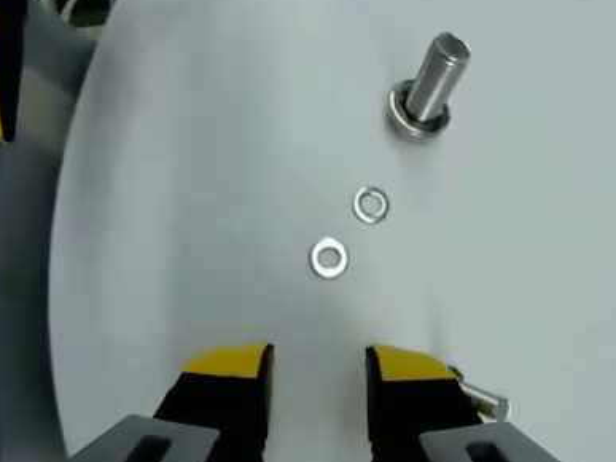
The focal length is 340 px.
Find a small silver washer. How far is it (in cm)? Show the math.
Position in the image: (327, 247)
Endpoints: (329, 238), (329, 277)
Span in the image = 277 - 238 = 39 px
Real span ≈ 2.0 cm
Distance = focal length × real span / span in the image = 340 × 2.0 / 39 = 17.4 cm
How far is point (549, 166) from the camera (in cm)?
18.3
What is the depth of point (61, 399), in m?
0.138
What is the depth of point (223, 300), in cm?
16.0
